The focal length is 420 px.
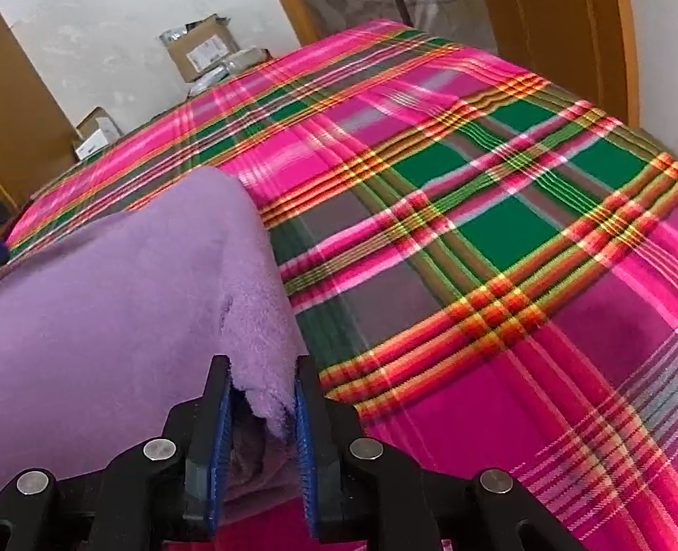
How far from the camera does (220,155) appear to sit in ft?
1.309

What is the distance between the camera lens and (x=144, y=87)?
4.480 ft

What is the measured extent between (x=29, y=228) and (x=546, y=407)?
65.5 cm

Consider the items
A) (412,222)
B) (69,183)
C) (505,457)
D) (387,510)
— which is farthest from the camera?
(69,183)

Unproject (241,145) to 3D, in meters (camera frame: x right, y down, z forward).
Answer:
(-0.094, -0.128, 0.395)

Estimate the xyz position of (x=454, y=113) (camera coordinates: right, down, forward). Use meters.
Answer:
(0.092, -0.121, 0.299)

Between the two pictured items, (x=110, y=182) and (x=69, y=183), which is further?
(x=69, y=183)

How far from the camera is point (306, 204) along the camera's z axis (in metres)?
0.279

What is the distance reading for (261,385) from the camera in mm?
113

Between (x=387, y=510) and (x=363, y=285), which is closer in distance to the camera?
(x=387, y=510)

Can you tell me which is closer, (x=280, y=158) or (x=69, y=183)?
(x=280, y=158)

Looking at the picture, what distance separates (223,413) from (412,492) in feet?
0.156

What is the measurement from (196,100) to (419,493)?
669mm

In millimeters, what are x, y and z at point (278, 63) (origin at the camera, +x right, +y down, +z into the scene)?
(-85, -331, 597)

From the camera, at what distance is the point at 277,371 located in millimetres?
117

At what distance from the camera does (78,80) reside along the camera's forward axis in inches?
50.59

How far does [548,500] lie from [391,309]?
11.1 centimetres

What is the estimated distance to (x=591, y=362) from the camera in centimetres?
14.0

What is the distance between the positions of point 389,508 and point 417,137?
0.270 m

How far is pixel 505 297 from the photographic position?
177mm

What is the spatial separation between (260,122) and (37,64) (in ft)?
4.848

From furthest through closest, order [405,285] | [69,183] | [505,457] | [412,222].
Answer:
[69,183] → [412,222] → [405,285] → [505,457]

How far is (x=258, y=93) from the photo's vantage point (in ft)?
1.684
